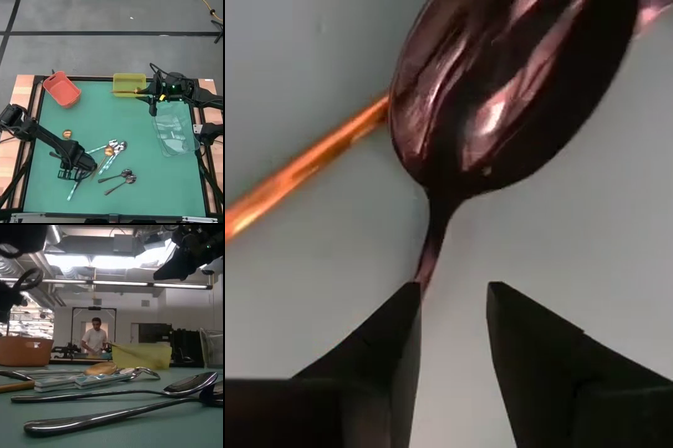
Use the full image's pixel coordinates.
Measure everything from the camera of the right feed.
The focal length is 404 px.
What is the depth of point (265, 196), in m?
0.101
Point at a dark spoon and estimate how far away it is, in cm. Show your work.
Position in the image: (510, 87)
Edges: (416, 22), (549, 158)
Span in pixels = sqrt((549 - 416)**2 + (158 - 22)**2) = 190 px
Real span ~ 4.1 cm
Depth = focal length * real span / span in pixels = 404 * 4.1 / 190 = 8.7 cm
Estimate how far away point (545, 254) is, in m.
0.117
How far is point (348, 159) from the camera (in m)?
0.097
